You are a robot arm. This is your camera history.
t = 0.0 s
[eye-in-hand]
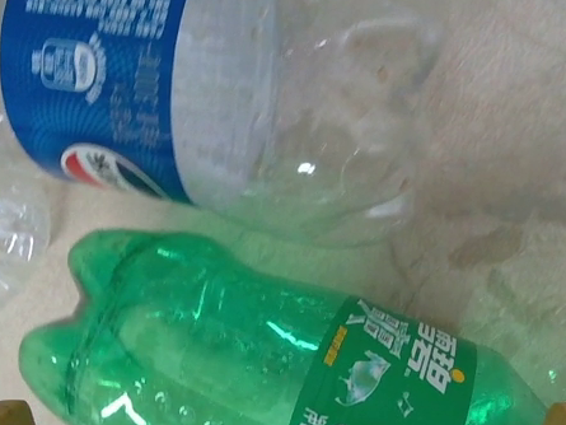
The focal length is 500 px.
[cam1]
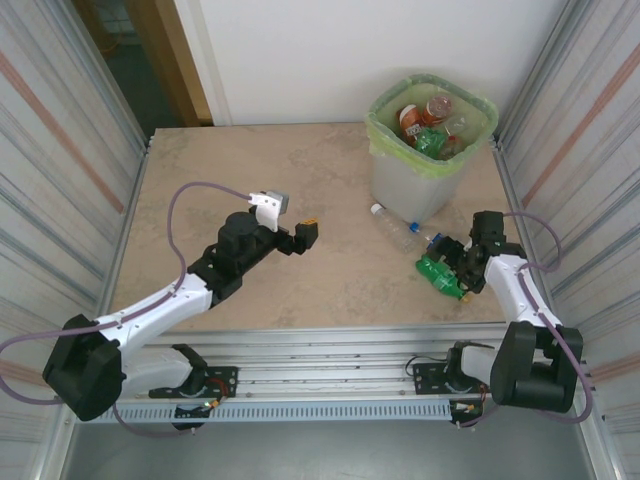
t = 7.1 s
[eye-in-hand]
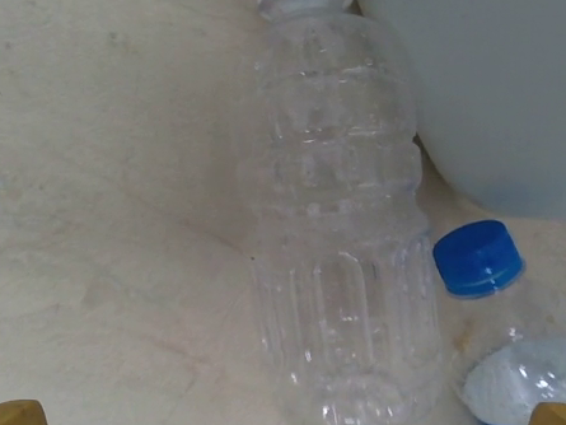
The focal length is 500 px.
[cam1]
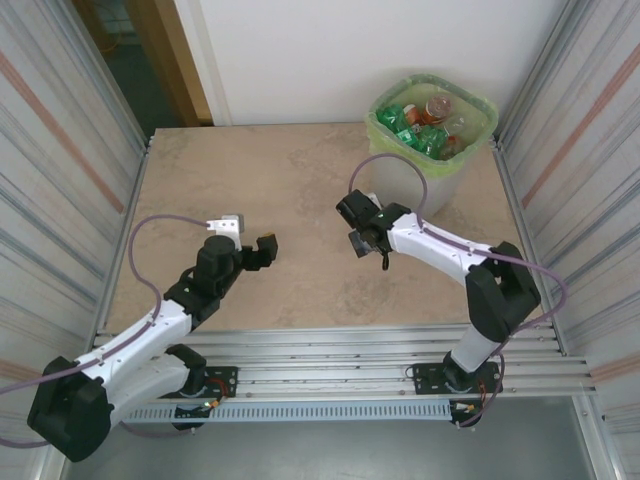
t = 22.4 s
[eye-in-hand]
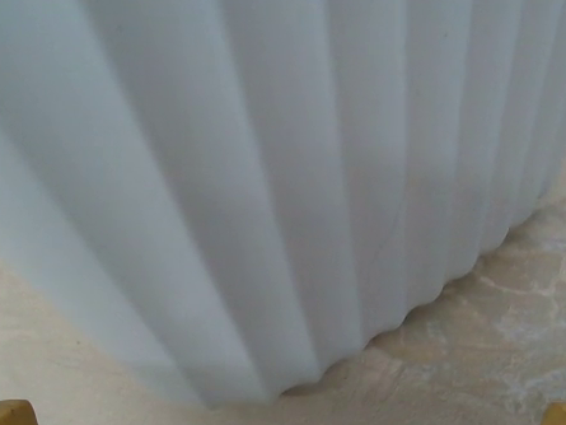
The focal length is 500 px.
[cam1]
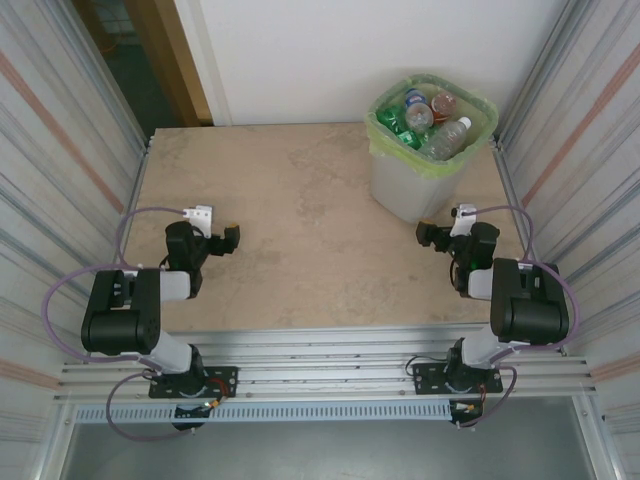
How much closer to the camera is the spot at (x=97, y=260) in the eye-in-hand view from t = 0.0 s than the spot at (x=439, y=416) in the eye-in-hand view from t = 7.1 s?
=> 4.2 inches
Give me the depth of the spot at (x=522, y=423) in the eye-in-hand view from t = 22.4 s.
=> 6.1 inches
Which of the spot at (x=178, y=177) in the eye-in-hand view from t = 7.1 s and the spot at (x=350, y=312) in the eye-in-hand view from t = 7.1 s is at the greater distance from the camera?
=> the spot at (x=178, y=177) in the eye-in-hand view from t = 7.1 s
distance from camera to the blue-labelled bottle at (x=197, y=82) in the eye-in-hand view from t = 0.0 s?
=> 3.7 inches
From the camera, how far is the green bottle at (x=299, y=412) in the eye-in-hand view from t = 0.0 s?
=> 3.6 inches
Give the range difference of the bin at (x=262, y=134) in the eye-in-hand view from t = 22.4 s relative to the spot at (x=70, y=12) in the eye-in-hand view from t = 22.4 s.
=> 0.9 inches
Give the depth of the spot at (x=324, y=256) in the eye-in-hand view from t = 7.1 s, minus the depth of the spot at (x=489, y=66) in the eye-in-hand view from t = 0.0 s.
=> 0.9 inches
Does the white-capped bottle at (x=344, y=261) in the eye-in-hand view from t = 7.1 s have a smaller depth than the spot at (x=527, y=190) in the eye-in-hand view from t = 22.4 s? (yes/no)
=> yes
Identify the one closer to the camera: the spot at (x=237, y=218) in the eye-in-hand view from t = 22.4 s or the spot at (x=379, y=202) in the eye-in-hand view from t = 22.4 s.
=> the spot at (x=237, y=218) in the eye-in-hand view from t = 22.4 s
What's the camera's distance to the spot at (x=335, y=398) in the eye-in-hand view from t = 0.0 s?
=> 3.5 inches
